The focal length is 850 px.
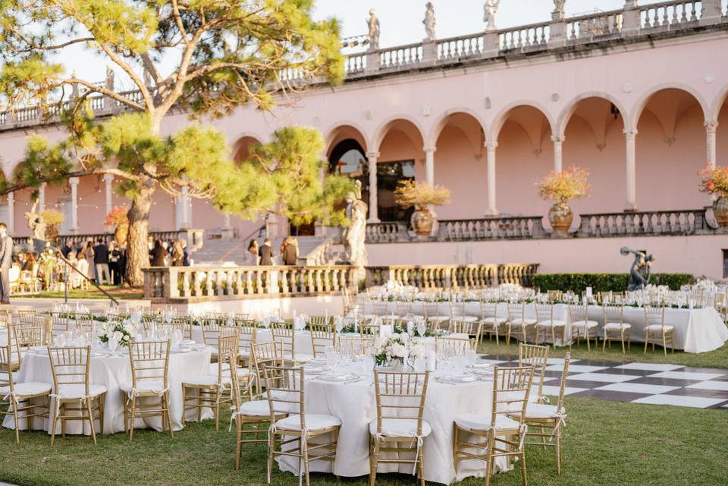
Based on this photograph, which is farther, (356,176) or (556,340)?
(356,176)

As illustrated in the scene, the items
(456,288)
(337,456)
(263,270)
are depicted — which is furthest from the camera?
(456,288)

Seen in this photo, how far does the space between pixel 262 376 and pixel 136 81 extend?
7109mm

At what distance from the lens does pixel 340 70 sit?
14.3m

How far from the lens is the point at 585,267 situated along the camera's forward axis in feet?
71.6

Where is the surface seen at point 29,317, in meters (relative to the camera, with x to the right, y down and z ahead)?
(-4.30, 0.96, 10.91)

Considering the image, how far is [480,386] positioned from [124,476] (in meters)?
2.55

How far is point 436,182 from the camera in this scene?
2780cm

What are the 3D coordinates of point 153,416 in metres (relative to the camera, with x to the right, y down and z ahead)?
(-1.85, 1.52, 7.48)

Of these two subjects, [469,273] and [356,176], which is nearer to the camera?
[469,273]

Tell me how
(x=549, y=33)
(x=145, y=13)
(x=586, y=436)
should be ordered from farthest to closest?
1. (x=549, y=33)
2. (x=145, y=13)
3. (x=586, y=436)

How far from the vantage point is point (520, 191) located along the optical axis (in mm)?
26312

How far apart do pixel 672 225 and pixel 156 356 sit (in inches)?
668

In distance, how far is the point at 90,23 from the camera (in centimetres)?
1255

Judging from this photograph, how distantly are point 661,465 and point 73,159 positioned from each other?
438 inches

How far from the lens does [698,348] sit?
1234cm

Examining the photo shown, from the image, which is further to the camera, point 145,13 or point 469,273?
point 469,273

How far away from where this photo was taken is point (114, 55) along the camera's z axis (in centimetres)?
1354

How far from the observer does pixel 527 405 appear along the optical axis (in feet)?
20.6

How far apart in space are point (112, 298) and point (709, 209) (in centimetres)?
1448

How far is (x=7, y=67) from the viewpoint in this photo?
12664 mm

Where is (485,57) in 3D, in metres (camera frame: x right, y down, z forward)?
(3.39, -5.17, 23.69)

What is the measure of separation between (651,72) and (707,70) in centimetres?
137
